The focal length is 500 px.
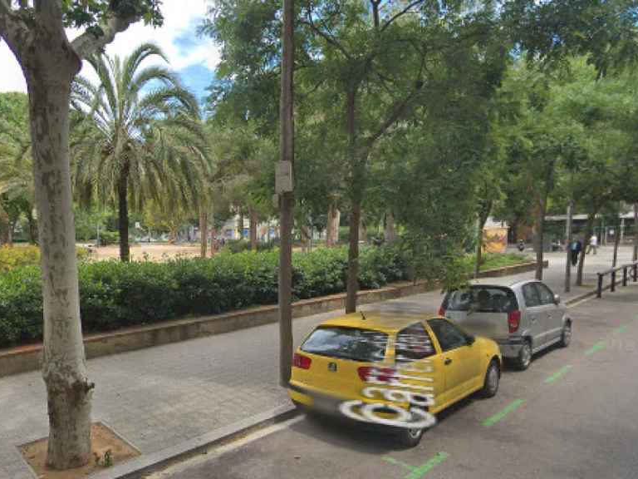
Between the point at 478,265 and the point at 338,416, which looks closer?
the point at 338,416

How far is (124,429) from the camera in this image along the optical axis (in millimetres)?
5611

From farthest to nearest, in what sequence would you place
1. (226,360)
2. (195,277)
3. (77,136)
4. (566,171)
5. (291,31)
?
(566,171), (77,136), (195,277), (226,360), (291,31)

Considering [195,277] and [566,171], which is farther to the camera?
[566,171]

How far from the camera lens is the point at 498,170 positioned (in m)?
10.4

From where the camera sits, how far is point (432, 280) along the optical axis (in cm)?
746

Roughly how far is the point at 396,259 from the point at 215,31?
9764 mm

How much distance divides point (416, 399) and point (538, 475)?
4.37 ft

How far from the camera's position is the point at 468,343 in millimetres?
6594

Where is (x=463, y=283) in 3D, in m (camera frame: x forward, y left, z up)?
(7.55, -2.16, -0.67)

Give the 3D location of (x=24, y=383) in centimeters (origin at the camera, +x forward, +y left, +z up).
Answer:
(698, 413, -202)

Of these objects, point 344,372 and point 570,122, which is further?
point 570,122

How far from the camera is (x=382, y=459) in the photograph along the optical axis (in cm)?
510

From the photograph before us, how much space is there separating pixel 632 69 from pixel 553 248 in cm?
4507

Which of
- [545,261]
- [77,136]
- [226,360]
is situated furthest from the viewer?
[545,261]

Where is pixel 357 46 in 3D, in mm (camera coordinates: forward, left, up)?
(8624, -663, 3321)

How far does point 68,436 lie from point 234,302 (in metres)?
6.62

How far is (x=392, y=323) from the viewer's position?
5.96 metres

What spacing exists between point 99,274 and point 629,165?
1654 cm

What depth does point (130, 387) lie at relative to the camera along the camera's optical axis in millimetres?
6974

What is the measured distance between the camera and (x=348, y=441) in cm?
557

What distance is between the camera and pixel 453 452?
5276 mm

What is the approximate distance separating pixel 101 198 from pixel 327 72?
830 cm
